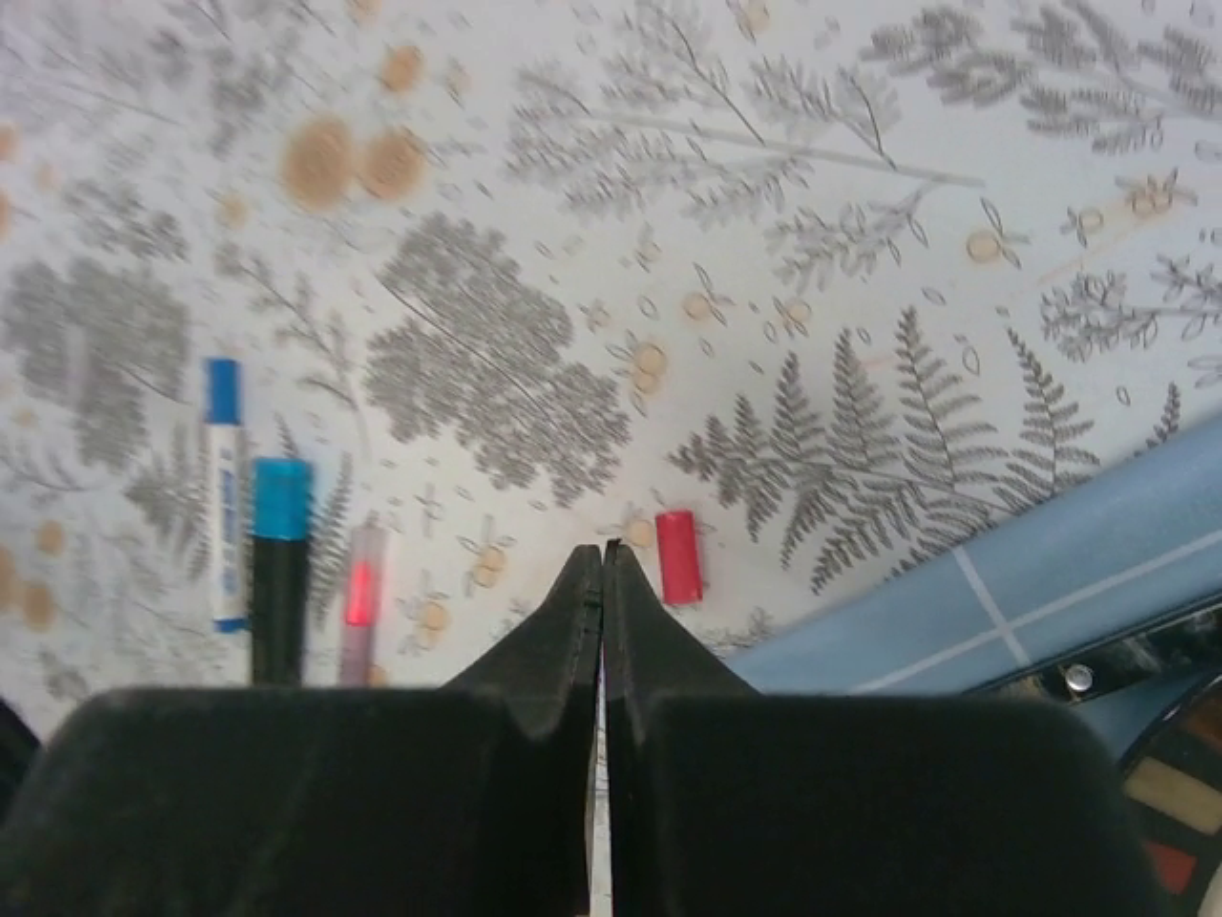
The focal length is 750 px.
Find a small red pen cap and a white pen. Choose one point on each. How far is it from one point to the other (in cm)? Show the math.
Small red pen cap: at (676, 526), depth ≈ 25.0 cm
White pen: at (222, 421), depth ≈ 33.2 cm
Difference across the image ≈ 19.9 cm
Depth difference = 33.2 - 25.0 = 8.2 cm
Distance = √(difference across the image² + depth difference²) = √(19.9² + 8.2²) = 21.5 cm
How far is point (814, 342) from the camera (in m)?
0.24
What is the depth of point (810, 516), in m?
0.24
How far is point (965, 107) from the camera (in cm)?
22.1
